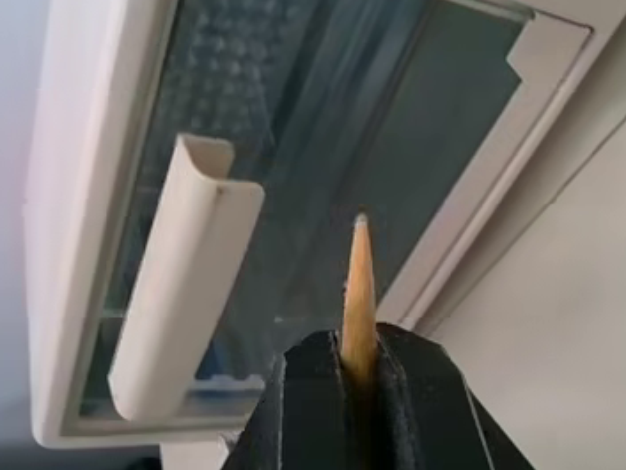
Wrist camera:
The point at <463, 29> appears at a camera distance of 27 centimetres.
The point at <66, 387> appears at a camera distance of 33 centimetres.
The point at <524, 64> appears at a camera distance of 28 centimetres.
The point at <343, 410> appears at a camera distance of 7 centimetres.
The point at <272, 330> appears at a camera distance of 37 centimetres.
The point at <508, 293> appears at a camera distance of 36 centimetres.
